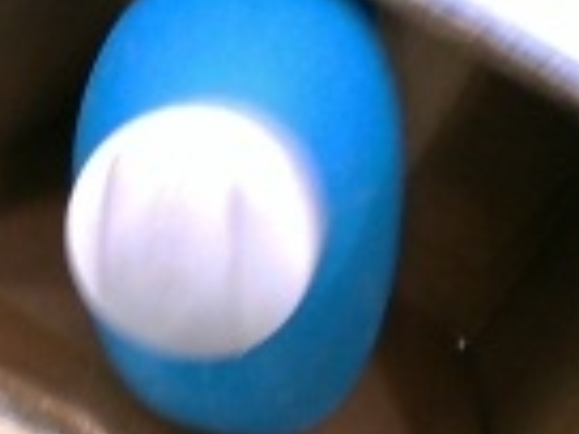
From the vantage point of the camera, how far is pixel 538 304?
0.936 feet

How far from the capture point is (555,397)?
23.7cm

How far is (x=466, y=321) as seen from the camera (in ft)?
1.065

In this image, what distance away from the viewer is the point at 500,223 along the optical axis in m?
0.314

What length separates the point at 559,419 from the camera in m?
0.226

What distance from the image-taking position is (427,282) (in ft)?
1.060

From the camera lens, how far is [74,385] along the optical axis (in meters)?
0.173

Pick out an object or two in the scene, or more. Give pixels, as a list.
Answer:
- white cap (240, 197)

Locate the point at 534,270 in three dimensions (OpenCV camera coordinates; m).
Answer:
(0.076, 0.016, 0.304)

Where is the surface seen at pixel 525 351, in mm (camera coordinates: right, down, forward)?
(65, 37, 273)

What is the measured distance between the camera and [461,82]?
11.86 inches
